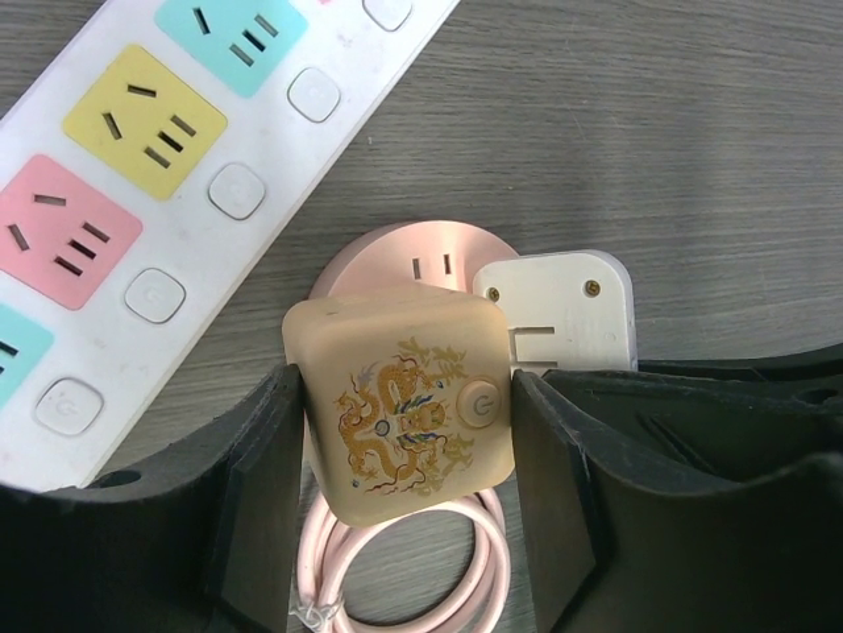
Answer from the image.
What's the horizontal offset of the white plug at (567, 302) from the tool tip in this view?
right: 5.3 cm

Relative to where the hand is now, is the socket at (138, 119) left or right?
left

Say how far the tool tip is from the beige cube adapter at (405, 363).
around 2.0 cm

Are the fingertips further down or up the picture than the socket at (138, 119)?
down

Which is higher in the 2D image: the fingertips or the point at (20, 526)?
the fingertips

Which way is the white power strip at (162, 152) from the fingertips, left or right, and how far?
left: 7.6 cm

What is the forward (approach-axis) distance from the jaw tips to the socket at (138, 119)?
around 6.3 cm

